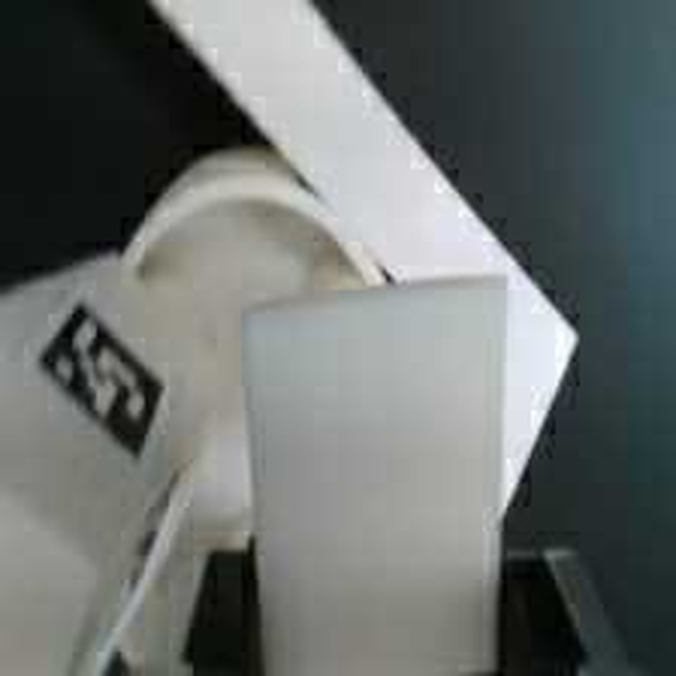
Would the spot at pixel 511,52 be more than 2.9in from the camera in this shot?
Yes

Estimate the camera's range to the spot at pixel 532,82. Round it. Answer in a sentence.
It's about 6in away.

So how far away from us is the spot at pixel 408,107 in this picture? Round it. Tell me briefly.
Looks like 6in.

How far does the camera sit from the spot at pixel 324,276? Round it. Tell me briefly.
6in.

the depth at the spot at pixel 565,535? Round it. Answer in a sentence.
That's 8in.

What is the true 3D distance from the spot at pixel 98,173 to the spot at pixel 532,82? Round it. Answer in a sentence.
It comes to 5in.

